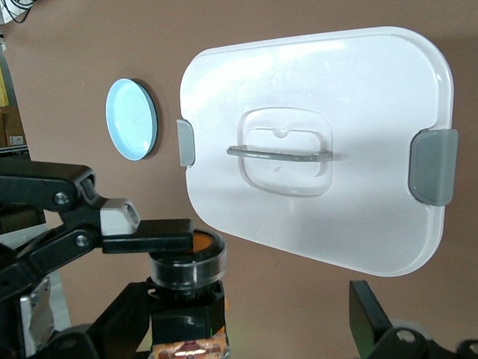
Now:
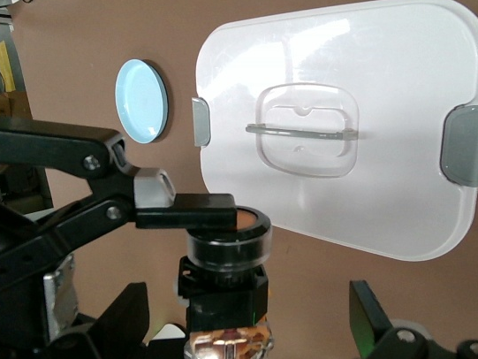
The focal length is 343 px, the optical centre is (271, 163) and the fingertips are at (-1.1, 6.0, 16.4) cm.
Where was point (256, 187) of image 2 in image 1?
[239, 206]
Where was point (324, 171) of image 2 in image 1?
[302, 190]
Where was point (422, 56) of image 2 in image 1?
[388, 83]
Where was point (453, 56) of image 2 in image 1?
[416, 83]
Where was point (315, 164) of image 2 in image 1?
[294, 183]
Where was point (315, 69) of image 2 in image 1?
[291, 94]
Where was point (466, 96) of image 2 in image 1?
[429, 121]
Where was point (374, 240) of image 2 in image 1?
[349, 257]
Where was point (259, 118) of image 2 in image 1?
[240, 140]
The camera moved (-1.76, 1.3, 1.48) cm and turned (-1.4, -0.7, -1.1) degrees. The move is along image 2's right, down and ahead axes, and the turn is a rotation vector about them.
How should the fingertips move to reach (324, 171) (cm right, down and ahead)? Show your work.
Same point in image 1: (302, 190)
Lens distortion: small
Without the rotation = (302, 190) rotated by (1.4, 0.7, 1.1) degrees = (306, 182)
Shift in x = 306 − 324 = -18 px
Pixels from centre = 306 − 271 = 35 px
Depth = (focal length × move right − pixels from centre × move ahead) / shift = (343 × (-1.76) − 35 × 1.48) / (-18) = (-603.68 − 51.8) / (-18) = -655.48 / (-18) = 36.4 cm
Right of the camera = (x − centre x) × depth / focal length = (324 − 271) × 36.4 / 343 = 5.6 cm
Down from the camera = (y − centre y) × depth / focal length = (171 − 163) × 36.4 / 343 = 0.8 cm
Offset = (right, down, depth) − fingertips = (5.6, 0.8, 36.4) − (-1.1, 6.0, 16.4) = (6.7, -5.2, 20.0) cm
Is that point where the fingertips would close? no
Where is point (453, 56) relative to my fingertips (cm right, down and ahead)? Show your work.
Same point in image 1: (416, 83)
Lens distortion: small
Without the rotation = (416, 83) rotated by (1.4, 0.7, 1.1) degrees = (423, 77)
Shift in x = 423 − 453 = -30 px
Pixels from centre = 423 − 271 = 152 px
Depth = (focal length × move right − pixels from centre × move ahead) / shift = (343 × (-1.76) − 152 × 1.48) / (-30) = (-603.68 − 224.96) / (-30) = -828.64 / (-30) = 27.6 cm
Right of the camera ≈ 14.8 cm
Down from the camera ≈ -8.7 cm
Offset = (right, down, depth) − fingertips = (14.8, -8.7, 27.6) − (-1.1, 6.0, 16.4) = (15.9, -14.7, 11.2) cm
Is that point where the fingertips would close? no
